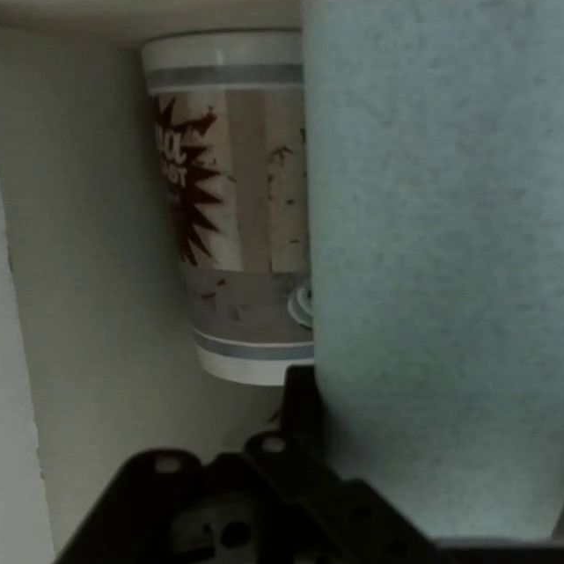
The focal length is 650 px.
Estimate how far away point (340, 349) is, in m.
0.132
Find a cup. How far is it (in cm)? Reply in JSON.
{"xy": [224, 75], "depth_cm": 18.8}
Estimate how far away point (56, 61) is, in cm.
18.5
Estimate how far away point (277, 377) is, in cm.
22.3
